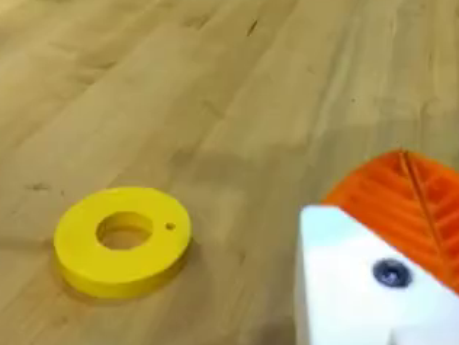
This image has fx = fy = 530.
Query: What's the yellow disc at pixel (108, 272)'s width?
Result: 8.5 centimetres
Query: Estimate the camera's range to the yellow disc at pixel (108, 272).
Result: 32.5 centimetres
